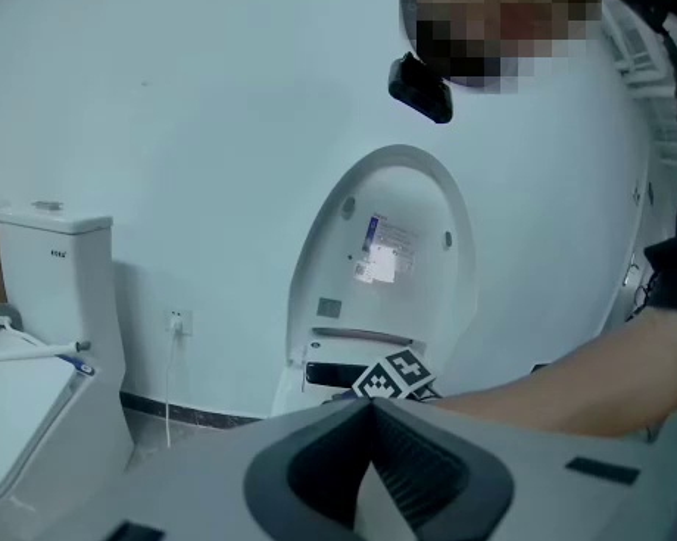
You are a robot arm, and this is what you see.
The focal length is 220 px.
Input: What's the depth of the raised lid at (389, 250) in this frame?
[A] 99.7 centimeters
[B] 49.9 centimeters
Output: [B] 49.9 centimeters
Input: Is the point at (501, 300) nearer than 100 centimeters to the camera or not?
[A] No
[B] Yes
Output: [B] Yes
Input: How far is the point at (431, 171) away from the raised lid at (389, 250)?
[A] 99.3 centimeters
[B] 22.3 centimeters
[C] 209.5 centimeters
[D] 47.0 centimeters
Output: [B] 22.3 centimeters
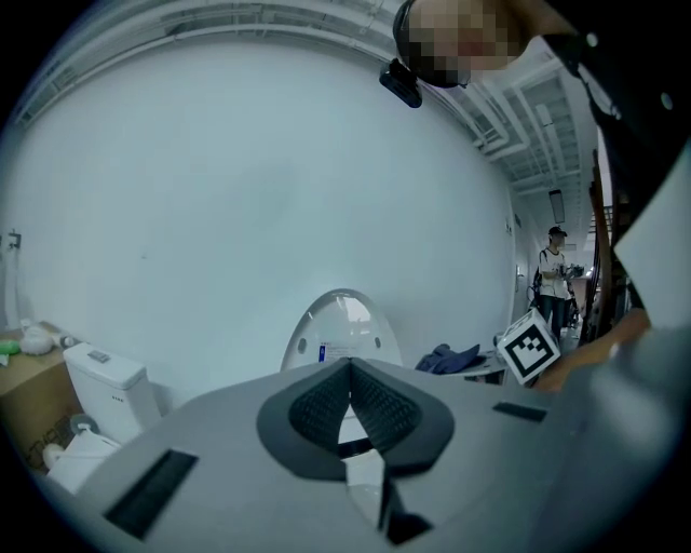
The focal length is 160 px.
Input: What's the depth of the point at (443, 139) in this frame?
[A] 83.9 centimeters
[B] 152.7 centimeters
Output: [A] 83.9 centimeters
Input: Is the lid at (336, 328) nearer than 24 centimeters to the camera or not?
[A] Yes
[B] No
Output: [B] No
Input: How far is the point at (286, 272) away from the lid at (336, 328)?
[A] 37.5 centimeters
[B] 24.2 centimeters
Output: [B] 24.2 centimeters
